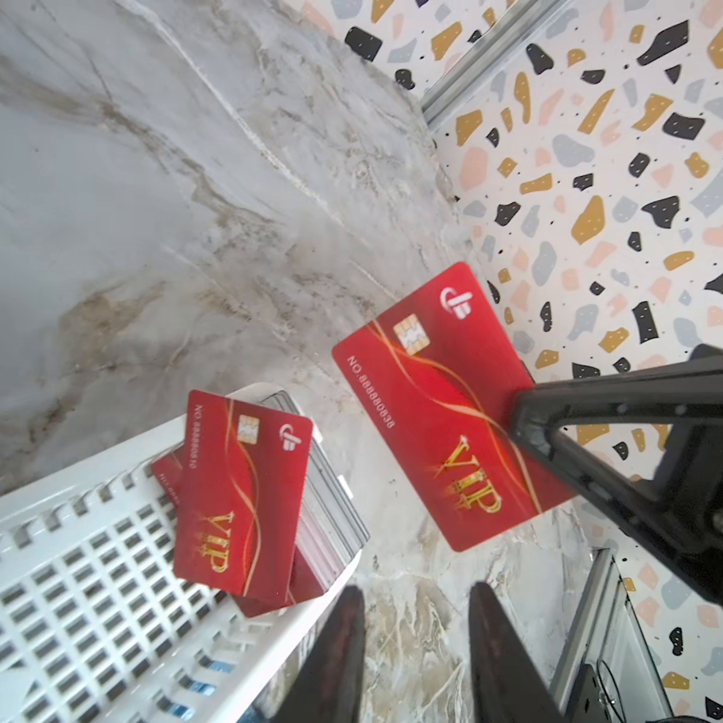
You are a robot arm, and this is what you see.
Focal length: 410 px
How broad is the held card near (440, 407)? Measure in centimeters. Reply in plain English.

A gripper closing on the held card near (440, 407) needs an opening of about 5.4 centimeters.

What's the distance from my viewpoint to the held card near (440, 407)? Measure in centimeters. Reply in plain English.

From the viewpoint of this photo, the held card near (440, 407) is 13.9 centimeters away.

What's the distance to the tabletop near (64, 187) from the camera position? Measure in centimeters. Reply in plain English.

The tabletop near (64, 187) sits 20.5 centimeters from the camera.

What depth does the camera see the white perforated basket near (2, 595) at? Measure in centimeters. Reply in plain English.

From where the picture was taken, the white perforated basket near (2, 595) is about 14.6 centimeters away.

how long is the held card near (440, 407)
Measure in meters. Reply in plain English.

The estimate for the length of the held card near (440, 407) is 0.084 meters.

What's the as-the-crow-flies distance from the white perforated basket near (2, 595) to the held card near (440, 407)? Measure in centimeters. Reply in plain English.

Taking depth into account, the white perforated basket near (2, 595) and the held card near (440, 407) are 17.0 centimeters apart.

